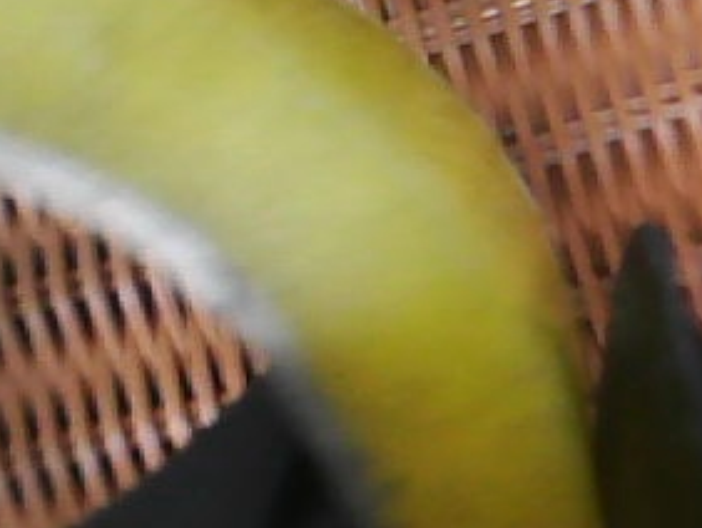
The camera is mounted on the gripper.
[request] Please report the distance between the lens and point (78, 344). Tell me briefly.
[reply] Approximately 213 mm.
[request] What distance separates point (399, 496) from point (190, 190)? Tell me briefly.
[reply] 28 mm or so.
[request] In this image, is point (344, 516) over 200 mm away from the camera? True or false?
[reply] False
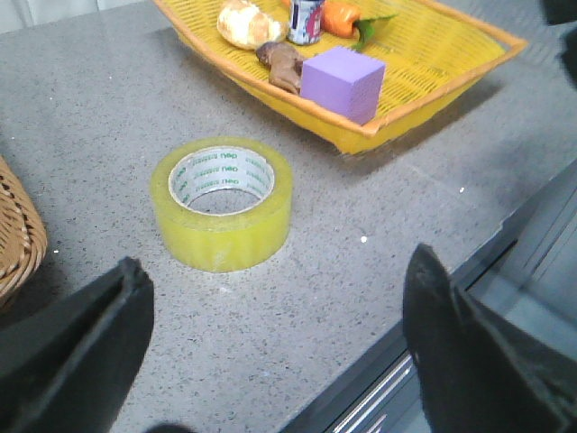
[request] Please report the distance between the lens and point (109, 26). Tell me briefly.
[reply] Approximately 639 mm.
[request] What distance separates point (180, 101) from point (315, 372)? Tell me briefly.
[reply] 342 mm or so.
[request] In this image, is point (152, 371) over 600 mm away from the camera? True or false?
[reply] False
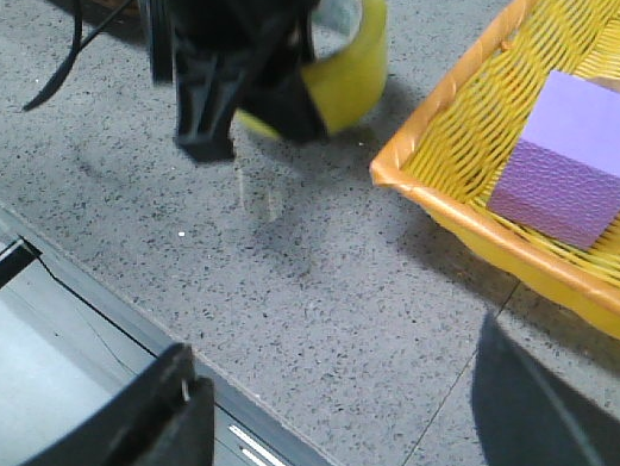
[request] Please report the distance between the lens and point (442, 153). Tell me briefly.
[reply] Approximately 317 mm.
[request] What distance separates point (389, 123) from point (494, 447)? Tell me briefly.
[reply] 319 mm or so.
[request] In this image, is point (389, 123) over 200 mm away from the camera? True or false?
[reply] True
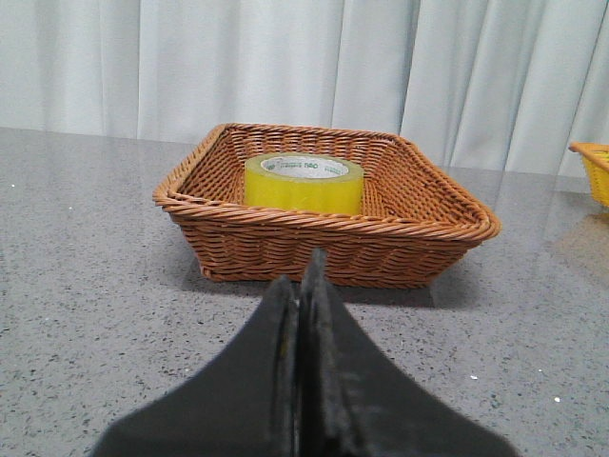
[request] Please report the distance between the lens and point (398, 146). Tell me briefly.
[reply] Approximately 581 mm.
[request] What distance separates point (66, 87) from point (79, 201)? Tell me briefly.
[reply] 357 mm or so.
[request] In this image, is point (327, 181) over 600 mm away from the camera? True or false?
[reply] False
